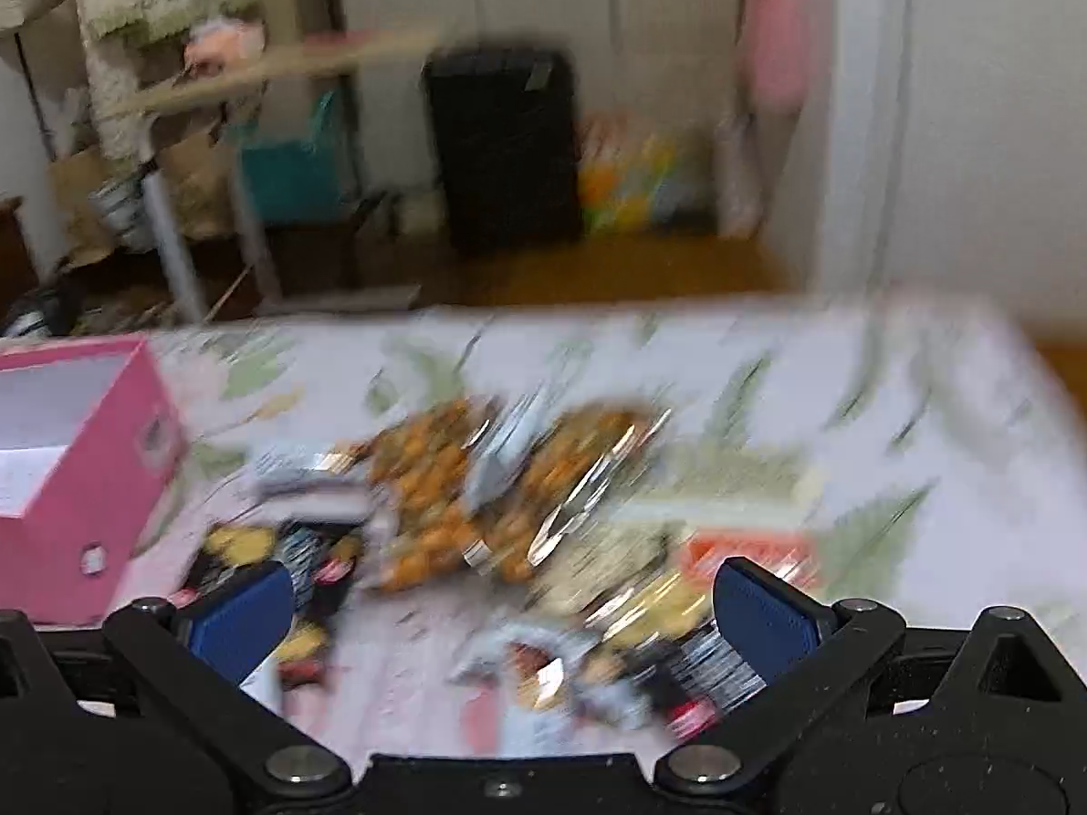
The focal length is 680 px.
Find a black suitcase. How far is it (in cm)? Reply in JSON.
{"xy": [502, 104], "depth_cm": 148.6}
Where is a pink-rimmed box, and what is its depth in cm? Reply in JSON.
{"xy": [15, 479], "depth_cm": 51.9}
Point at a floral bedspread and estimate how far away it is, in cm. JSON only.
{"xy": [968, 491], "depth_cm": 38.6}
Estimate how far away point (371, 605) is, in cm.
39.5
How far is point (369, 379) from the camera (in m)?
0.585
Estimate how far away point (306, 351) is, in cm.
63.7
